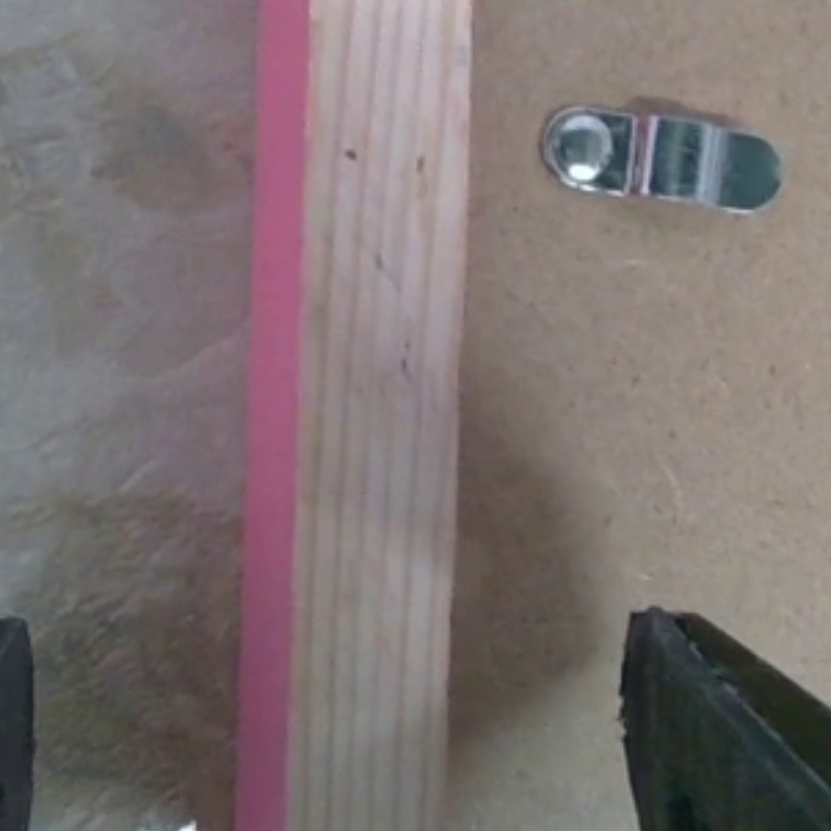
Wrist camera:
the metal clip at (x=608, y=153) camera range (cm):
11
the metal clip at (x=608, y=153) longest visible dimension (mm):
24
